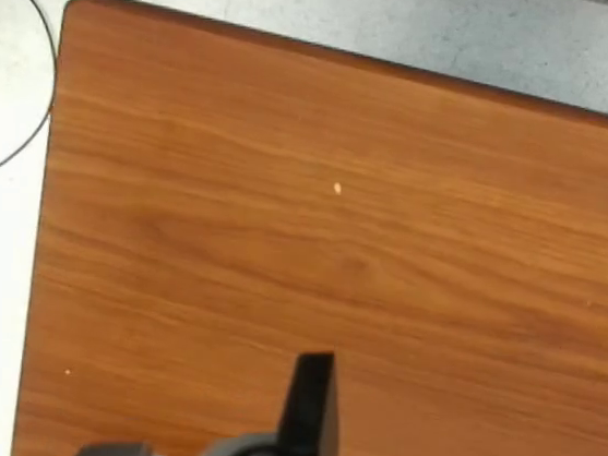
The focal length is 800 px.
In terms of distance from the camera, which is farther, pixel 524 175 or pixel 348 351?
pixel 348 351

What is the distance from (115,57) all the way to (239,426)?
0.246m

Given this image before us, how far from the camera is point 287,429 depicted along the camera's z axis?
12.5 centimetres

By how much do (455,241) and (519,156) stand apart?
0.208ft

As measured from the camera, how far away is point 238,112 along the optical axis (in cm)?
50.4

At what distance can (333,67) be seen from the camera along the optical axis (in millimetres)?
483

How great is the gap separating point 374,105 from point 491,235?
4.09 inches

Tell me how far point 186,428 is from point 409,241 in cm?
20.2

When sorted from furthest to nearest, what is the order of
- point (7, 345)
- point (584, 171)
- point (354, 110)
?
point (7, 345) → point (354, 110) → point (584, 171)

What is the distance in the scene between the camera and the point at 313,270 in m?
0.508

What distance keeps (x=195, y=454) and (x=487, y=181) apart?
270 mm

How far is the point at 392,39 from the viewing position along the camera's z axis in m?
1.219

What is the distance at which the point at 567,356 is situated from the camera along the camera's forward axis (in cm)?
47.3

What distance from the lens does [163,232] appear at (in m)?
0.530

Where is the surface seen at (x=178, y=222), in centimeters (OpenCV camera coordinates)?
(-7.8, -0.3, 52.6)

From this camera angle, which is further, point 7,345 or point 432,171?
point 7,345

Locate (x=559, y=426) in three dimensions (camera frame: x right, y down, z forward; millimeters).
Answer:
(160, 124, 480)

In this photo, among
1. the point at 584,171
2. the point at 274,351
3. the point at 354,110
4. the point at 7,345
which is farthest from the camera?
the point at 7,345

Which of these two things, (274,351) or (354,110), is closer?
(354,110)

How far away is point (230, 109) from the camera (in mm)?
505

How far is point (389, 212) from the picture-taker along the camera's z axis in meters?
0.488

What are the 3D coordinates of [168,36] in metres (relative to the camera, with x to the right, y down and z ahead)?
(-0.078, -0.113, 0.506)

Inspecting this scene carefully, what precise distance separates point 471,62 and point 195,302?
78.5cm
